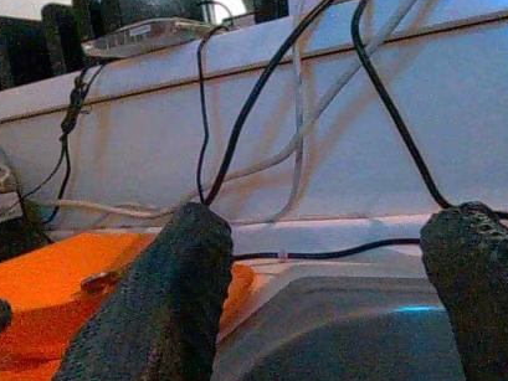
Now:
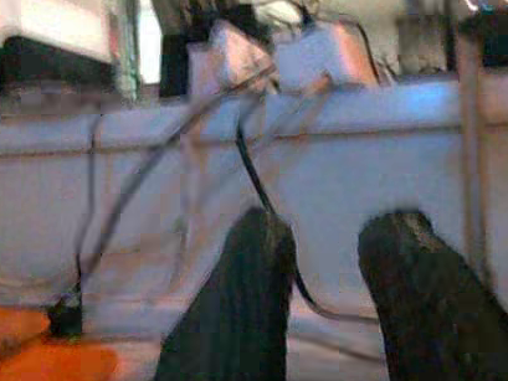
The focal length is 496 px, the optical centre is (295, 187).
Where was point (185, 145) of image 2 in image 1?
[294, 58]
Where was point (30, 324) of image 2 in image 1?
hidden
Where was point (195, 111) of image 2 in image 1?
[301, 19]
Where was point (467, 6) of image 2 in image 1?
out of view
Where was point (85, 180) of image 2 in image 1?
[196, 109]
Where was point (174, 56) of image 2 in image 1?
out of view
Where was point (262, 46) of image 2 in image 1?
out of view
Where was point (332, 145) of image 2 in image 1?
[449, 40]
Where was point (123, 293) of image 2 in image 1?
[243, 216]
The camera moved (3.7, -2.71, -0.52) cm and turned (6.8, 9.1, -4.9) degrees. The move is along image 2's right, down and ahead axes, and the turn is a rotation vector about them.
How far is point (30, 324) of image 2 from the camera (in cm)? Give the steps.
In image 1: hidden, so can't triangulate
Estimated depth ≈ 39.8 cm
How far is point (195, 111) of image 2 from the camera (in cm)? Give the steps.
In image 1: (301, 19)
Lens distortion: small
Corrected for the turn = (301, 19) rotated by (-6.8, -9.1, 4.9) degrees = (234, 79)
Parallax in x = 234 − 195 = 39 px
Pixels from centre = 234 − 295 = -61 px
Depth = (focal length × move right − pixels from centre × move ahead) / parallax = (496 × 3.7 − (-61) × (-0.52)) / 39 = (1835.2 − 31.72) / 39 = 1803.48 / 39 = 46.2 cm
